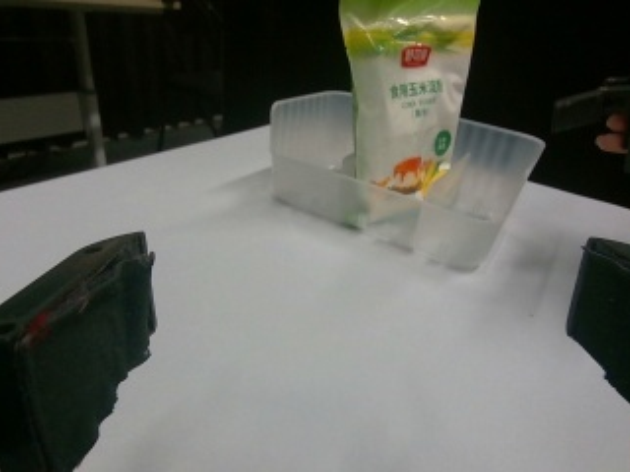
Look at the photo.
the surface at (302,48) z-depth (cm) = 133.5
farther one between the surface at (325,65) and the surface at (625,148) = surface at (325,65)
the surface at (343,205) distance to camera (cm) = 38.6
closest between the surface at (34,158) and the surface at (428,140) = surface at (428,140)
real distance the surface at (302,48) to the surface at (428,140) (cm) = 107.2
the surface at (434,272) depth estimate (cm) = 35.0
